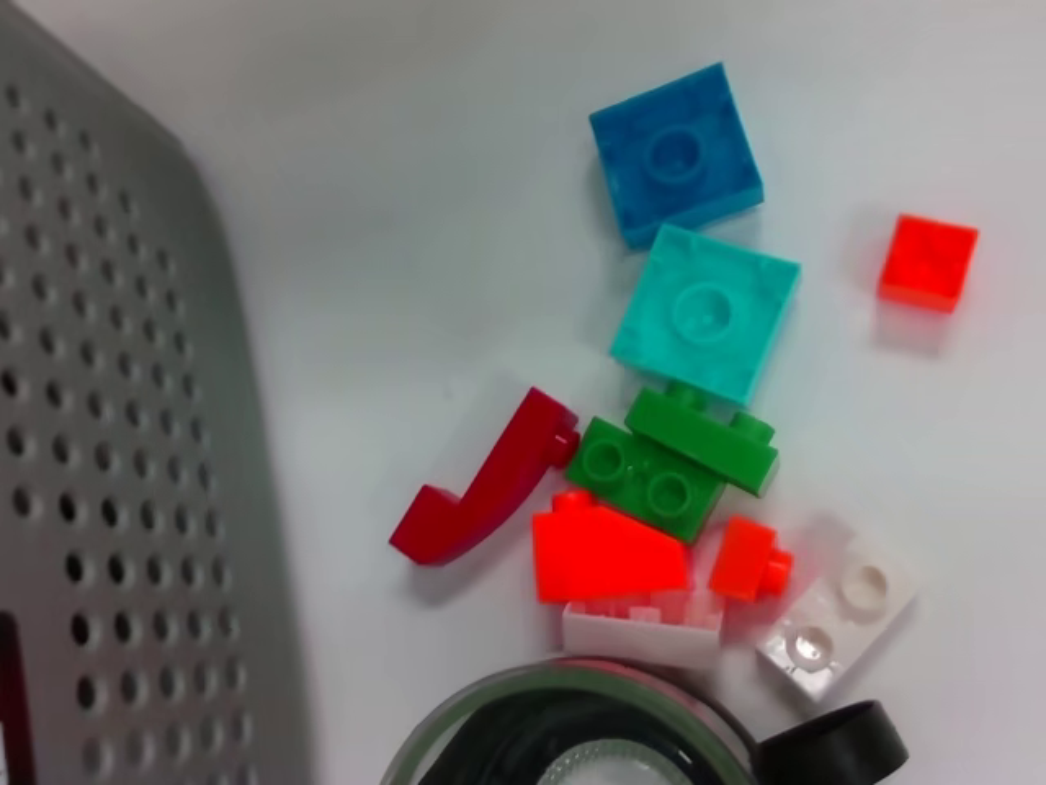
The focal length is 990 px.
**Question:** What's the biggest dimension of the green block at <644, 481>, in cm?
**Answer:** Approximately 3.1 centimeters

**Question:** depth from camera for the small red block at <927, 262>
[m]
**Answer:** Approximately 0.203 meters

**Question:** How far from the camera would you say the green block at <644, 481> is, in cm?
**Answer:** Approximately 21.1 centimeters

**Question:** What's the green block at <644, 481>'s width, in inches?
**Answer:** Approximately 0.6 inches

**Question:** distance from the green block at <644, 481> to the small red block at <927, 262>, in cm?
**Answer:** Approximately 7.2 centimeters

